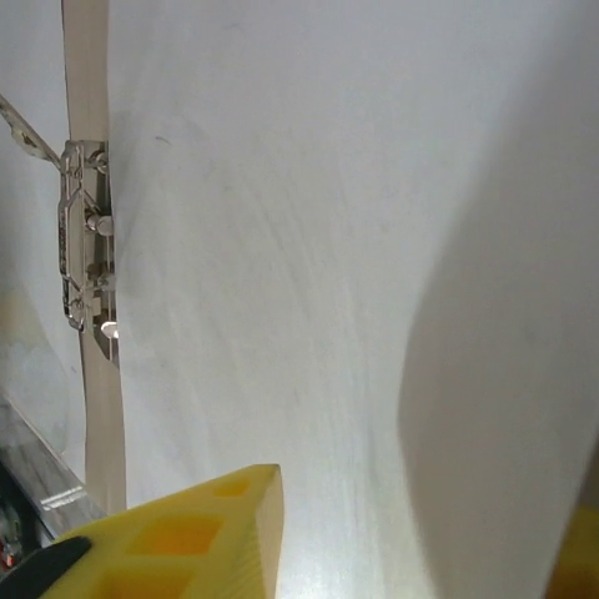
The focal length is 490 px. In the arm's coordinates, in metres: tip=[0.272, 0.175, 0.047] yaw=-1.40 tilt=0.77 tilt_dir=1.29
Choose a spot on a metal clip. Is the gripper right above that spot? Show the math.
Metal clip: at (85, 238)
Spot straight below the gripper: (436, 431)
Gap right in the image ≈ -0.159 m
Gap up in the image ≈ 0.048 m
Image right, in the arm's axes = (cos(yaw), sin(yaw)) = (cos(-1.40), sin(-1.40)) = (0.170, -0.985)
Image up, in the arm's axes = (-sin(yaw), cos(yaw)) = (0.985, 0.170)
Move = gap right × image right + gap up × image up = -0.159 × (0.170, -0.985) + 0.048 × (0.985, 0.170) = (0.020, 0.165) m
Target = tip + move = (0.272, 0.175) + (0.020, 0.165) = (0.292, 0.340) m
Length of the move = √(0.020² + 0.165²) = 0.166 m
Lined up (within 0.02 m)? 0.166 ≥ 0.02, so no
